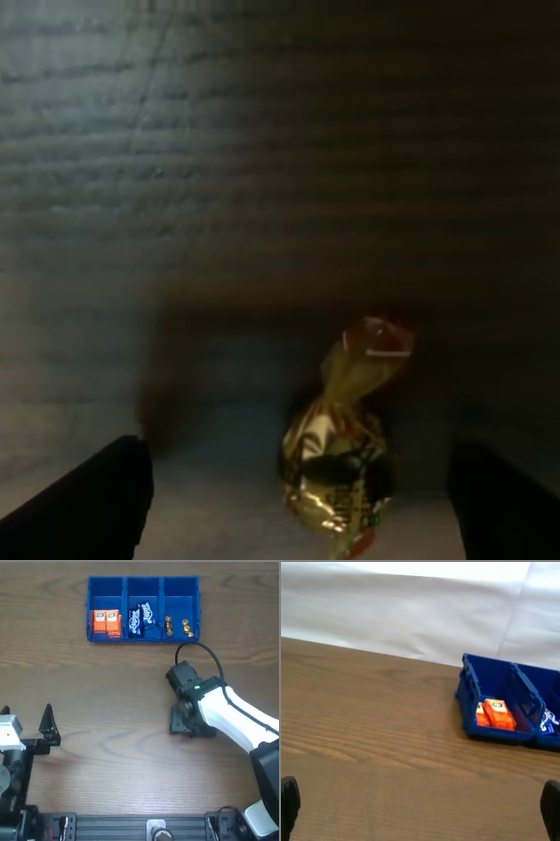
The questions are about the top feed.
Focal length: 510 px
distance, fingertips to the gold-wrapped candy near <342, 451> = 13 mm
